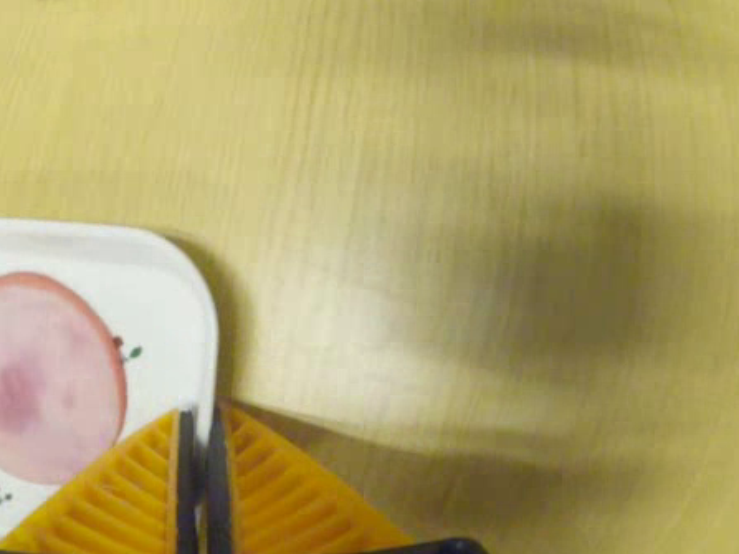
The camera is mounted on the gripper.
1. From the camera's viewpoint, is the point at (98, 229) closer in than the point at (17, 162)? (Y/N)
Y
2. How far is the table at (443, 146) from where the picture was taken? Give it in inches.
5.8 inches
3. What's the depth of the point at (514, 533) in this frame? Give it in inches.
5.5 inches
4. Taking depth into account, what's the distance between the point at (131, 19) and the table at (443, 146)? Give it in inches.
4.9 inches
